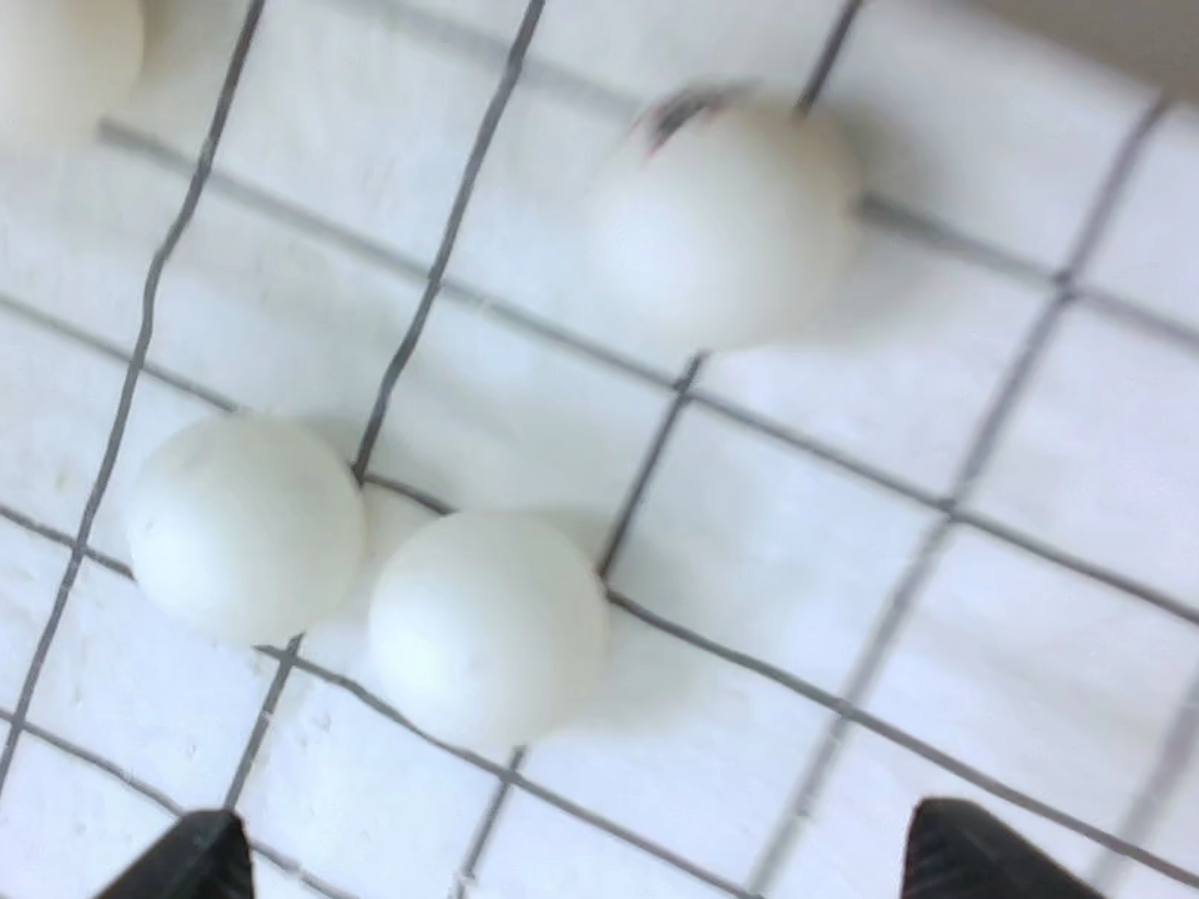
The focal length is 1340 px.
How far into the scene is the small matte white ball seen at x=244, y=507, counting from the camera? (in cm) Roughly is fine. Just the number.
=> 22
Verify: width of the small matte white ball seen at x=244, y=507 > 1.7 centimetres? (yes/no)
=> Yes.
